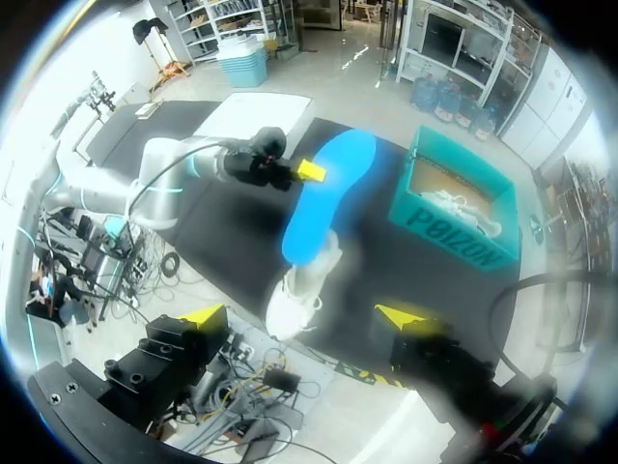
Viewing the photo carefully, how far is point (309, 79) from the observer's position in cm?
208.2

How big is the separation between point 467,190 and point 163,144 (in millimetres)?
896

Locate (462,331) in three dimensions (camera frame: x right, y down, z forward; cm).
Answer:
(46.6, 28.3, 41.0)

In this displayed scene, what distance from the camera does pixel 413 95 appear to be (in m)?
1.67

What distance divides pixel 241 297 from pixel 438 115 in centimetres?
251.7

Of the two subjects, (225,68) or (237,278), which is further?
(225,68)

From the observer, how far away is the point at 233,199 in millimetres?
618

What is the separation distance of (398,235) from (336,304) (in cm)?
25.4

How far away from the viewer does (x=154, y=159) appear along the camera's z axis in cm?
29.8

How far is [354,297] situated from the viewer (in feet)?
1.60

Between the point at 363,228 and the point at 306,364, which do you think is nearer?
the point at 363,228

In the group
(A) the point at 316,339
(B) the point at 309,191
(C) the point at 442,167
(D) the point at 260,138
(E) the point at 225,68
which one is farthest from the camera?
(E) the point at 225,68

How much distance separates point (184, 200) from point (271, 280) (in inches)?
17.27

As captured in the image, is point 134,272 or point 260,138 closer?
point 260,138

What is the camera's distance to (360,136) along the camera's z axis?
12.11 inches

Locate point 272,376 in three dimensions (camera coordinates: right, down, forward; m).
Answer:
(-0.172, 0.811, 0.954)

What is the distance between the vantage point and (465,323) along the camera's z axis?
0.42m

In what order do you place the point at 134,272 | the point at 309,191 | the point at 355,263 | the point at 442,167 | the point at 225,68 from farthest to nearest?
the point at 225,68, the point at 134,272, the point at 442,167, the point at 355,263, the point at 309,191

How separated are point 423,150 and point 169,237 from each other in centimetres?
92.0

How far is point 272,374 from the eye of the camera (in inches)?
37.75

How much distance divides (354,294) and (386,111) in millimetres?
2081

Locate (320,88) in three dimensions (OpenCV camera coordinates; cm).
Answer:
(20.5, -174.3, 198.5)

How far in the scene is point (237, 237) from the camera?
573 mm
